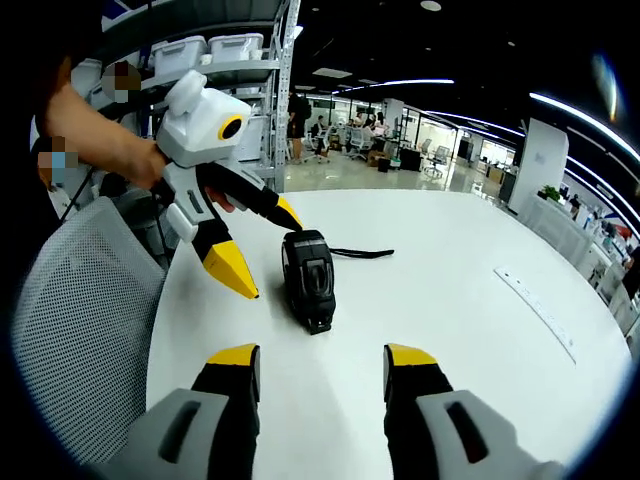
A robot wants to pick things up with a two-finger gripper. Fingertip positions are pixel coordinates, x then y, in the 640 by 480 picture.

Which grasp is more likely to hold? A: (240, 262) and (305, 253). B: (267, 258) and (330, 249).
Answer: B

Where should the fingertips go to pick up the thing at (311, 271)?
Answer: [[282, 279], [337, 265]]

